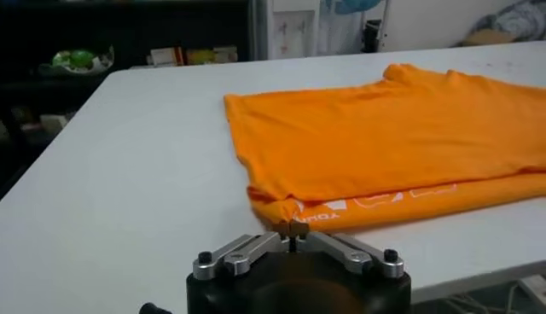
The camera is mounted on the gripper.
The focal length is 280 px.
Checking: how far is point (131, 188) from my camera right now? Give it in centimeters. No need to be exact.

31 cm.

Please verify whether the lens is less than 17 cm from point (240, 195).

No.

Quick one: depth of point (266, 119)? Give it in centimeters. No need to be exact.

42 cm.

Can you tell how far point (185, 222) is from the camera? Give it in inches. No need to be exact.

11 in.

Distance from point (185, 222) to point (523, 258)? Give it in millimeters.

297 mm.

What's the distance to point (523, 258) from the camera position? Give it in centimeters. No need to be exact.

23 cm.

